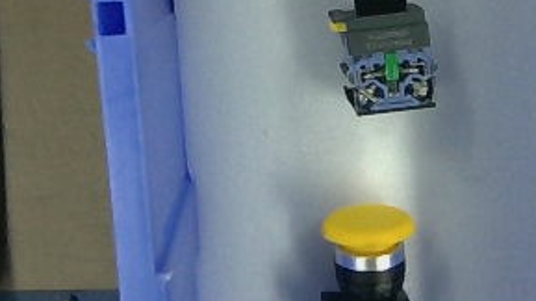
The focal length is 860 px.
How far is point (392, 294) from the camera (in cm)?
36.7
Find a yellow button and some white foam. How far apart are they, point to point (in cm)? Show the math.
Yellow button: at (368, 229), depth ≈ 37.1 cm
White foam: at (483, 168), depth ≈ 39.5 cm
Difference across the image ≈ 5.9 cm
Depth difference = 39.5 - 37.1 = 2.4 cm
Distance = √(difference across the image² + depth difference²) = √(5.9² + 2.4²) = 6.4 cm
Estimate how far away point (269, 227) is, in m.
0.391
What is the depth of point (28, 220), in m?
0.416
